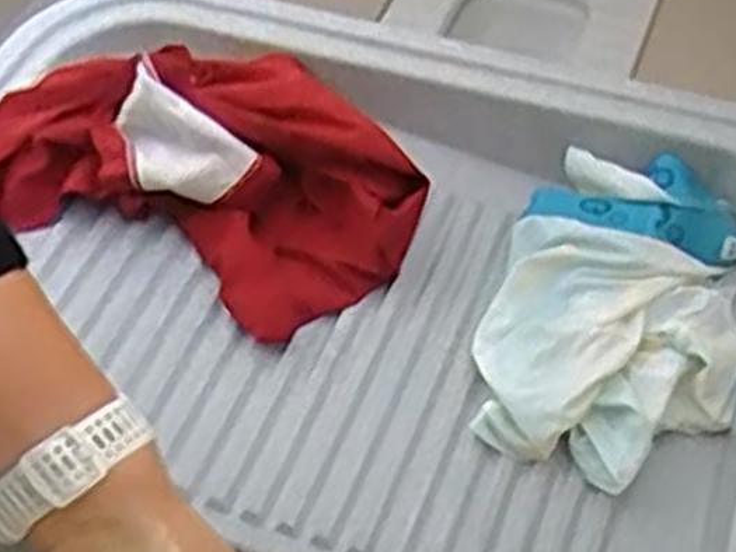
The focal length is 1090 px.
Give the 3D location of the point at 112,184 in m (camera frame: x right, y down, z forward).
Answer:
(-0.133, -0.047, 0.618)

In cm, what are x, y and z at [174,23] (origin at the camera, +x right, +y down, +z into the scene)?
(-11.3, -15.0, 70.8)

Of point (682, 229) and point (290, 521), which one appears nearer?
point (290, 521)

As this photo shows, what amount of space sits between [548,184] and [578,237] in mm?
53

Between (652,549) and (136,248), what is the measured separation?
1.076 feet

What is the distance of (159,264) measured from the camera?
2.078 ft

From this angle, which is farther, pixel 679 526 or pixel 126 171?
pixel 126 171

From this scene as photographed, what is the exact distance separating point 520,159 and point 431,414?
0.569ft

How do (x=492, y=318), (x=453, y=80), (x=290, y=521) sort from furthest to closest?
(x=453, y=80), (x=492, y=318), (x=290, y=521)

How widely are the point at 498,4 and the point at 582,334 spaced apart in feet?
3.748

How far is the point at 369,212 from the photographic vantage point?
60.8 centimetres

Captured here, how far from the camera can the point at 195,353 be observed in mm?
600

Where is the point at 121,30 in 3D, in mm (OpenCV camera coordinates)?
(-145, -146, 714)

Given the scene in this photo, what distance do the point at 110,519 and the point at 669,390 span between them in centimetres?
28.9

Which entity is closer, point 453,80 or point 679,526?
point 679,526

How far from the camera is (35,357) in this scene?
0.408 meters

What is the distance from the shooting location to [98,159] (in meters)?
0.620

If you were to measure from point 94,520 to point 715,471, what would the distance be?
334 mm

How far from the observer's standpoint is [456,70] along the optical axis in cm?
66.6

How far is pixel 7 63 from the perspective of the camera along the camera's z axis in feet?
2.364

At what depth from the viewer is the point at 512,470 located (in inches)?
21.93

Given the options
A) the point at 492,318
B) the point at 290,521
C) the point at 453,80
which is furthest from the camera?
the point at 453,80

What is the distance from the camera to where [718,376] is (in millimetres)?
571
